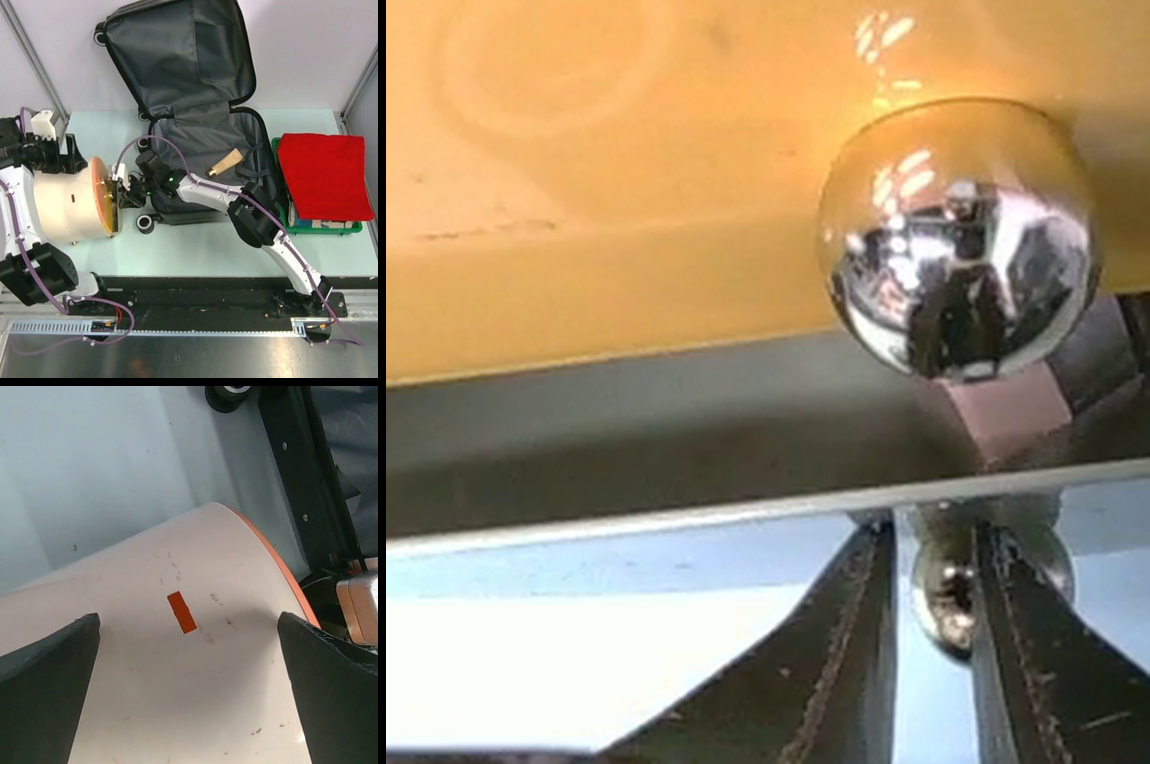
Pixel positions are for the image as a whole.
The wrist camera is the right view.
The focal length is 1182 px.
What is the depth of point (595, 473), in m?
0.141
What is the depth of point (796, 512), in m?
0.130
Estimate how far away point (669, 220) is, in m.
0.094
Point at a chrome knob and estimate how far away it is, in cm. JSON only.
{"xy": [959, 260], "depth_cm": 8.1}
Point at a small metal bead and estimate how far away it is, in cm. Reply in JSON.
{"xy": [949, 588], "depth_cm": 13.9}
